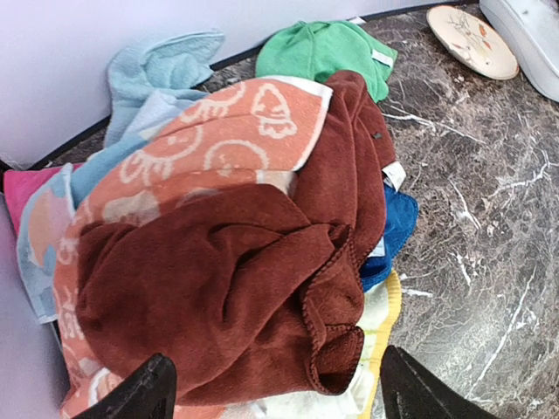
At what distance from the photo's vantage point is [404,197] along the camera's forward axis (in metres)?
0.314

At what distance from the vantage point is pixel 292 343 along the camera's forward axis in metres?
0.202

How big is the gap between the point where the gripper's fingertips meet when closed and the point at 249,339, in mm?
96

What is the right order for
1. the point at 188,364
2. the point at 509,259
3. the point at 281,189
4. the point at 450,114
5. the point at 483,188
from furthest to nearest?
the point at 450,114
the point at 483,188
the point at 509,259
the point at 281,189
the point at 188,364

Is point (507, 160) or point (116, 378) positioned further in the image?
point (507, 160)

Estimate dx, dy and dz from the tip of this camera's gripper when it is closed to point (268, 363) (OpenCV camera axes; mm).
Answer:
(-5, 59, 109)

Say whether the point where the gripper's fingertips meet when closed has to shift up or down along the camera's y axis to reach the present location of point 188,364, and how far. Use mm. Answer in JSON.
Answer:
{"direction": "down", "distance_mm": 48}

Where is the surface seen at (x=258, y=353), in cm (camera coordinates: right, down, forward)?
(-1.0, 10.3, 20.0)

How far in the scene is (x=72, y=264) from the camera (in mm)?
204

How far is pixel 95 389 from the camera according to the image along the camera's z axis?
178 millimetres

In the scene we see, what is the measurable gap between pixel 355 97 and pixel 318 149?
2.99 inches

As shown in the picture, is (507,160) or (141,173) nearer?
(141,173)

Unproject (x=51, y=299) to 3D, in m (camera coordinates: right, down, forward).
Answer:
(-0.269, 0.108, 0.284)

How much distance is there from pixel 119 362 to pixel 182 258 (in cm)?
9.2

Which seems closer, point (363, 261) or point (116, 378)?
point (116, 378)

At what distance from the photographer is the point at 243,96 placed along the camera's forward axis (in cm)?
23.6

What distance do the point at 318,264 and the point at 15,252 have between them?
0.375 m

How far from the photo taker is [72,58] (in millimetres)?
263

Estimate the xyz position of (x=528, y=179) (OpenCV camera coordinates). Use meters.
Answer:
(0.384, -0.047, 0.332)

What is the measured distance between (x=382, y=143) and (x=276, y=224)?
16.3cm

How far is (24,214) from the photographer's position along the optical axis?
243mm

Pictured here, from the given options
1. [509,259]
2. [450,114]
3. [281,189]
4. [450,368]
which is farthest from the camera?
[450,114]

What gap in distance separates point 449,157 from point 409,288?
0.181 m

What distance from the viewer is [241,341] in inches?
7.11

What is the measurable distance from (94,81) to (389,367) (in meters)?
0.409

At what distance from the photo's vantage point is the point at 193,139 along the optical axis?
19.9 cm

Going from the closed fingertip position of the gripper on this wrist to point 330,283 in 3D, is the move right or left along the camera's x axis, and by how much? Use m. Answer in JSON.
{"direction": "right", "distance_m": 0.040}
